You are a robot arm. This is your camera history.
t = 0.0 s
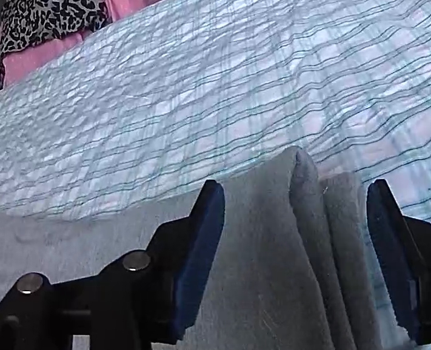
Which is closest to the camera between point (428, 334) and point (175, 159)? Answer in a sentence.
Of point (428, 334) and point (175, 159), the lower depth value goes to point (428, 334).
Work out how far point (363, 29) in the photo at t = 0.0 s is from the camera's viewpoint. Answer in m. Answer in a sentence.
Relative to the camera, point (363, 29) in the photo at t = 0.0 s sits at a depth of 0.330 meters.
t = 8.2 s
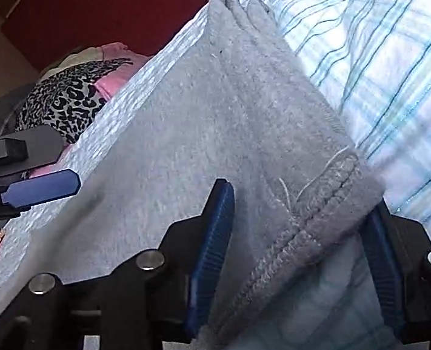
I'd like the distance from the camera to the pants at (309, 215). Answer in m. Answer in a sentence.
The image puts the pants at (309, 215) at a depth of 0.105 meters.
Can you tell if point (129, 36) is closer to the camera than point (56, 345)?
Nope
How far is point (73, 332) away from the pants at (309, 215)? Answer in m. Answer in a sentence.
The direct distance between point (73, 332) and the pants at (309, 215) works out to 0.071 meters.
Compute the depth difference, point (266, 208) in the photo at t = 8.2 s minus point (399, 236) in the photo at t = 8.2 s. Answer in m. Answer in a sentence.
The depth of point (266, 208) in the photo at t = 8.2 s exceeds that of point (399, 236) in the photo at t = 8.2 s by 0.039 meters.
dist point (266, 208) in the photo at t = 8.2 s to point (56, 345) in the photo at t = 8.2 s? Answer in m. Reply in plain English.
Straight-line distance, point (266, 208) in the photo at t = 8.2 s to point (56, 345) in the photo at t = 8.2 s: 0.081 meters.
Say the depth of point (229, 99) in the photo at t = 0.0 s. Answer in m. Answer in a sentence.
Along the camera's viewing axis, point (229, 99) in the photo at t = 0.0 s is 0.366 meters out.
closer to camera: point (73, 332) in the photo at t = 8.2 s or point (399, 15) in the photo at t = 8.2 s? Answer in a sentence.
Between point (73, 332) in the photo at t = 8.2 s and point (399, 15) in the photo at t = 8.2 s, the one more in the foreground is point (73, 332) in the photo at t = 8.2 s.
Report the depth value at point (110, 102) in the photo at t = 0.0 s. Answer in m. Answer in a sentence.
Point (110, 102) in the photo at t = 0.0 s sits 0.531 meters from the camera.
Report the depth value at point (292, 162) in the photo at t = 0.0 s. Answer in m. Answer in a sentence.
Measured from the camera, point (292, 162) in the photo at t = 0.0 s is 0.162 meters away.
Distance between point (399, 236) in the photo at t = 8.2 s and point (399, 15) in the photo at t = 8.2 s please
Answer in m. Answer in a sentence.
The real-world distance between point (399, 236) in the photo at t = 8.2 s and point (399, 15) in the photo at t = 8.2 s is approximately 0.103 meters.
